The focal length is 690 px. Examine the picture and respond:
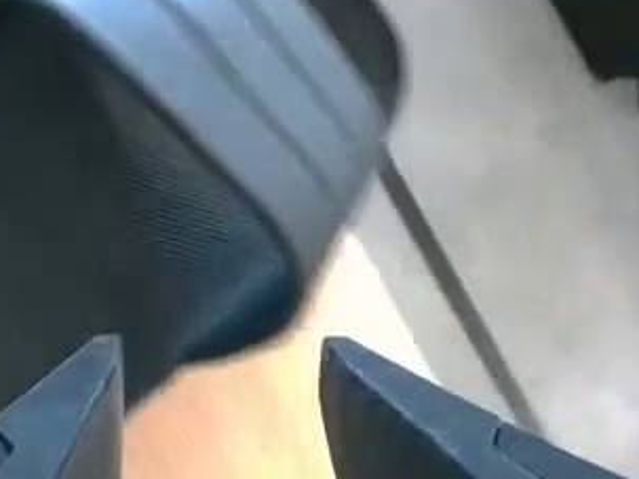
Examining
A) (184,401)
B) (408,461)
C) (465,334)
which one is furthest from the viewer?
(465,334)

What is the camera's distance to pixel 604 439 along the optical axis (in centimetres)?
216.3

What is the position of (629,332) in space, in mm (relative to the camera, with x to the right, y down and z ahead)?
(949, 292, 2384)

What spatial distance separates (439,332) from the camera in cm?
185.2

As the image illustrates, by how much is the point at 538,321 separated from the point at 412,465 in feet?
6.96

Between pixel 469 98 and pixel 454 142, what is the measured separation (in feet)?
0.59

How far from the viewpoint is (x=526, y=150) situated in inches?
89.39

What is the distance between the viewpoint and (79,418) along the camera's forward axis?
0.07 m

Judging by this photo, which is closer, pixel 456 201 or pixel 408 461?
pixel 408 461

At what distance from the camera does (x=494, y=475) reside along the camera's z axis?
7.0 centimetres

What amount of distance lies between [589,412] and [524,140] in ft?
2.70

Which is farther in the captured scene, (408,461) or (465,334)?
(465,334)

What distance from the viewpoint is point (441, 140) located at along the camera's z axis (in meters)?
2.03

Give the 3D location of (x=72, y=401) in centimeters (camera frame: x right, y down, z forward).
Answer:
(-2.8, 1.9, 7.5)

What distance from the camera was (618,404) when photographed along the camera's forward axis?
2.25 metres

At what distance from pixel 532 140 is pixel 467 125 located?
295 mm

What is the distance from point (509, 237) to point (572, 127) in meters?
0.58

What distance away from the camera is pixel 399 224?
1852 millimetres

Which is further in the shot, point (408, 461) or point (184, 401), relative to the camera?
point (184, 401)

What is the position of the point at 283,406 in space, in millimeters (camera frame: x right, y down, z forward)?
(-20, 89, 371)

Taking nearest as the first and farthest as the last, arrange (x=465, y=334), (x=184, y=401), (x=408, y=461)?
(x=408, y=461), (x=184, y=401), (x=465, y=334)

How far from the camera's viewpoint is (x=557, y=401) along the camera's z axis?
2.07m

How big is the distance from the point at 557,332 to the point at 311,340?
6.224 ft
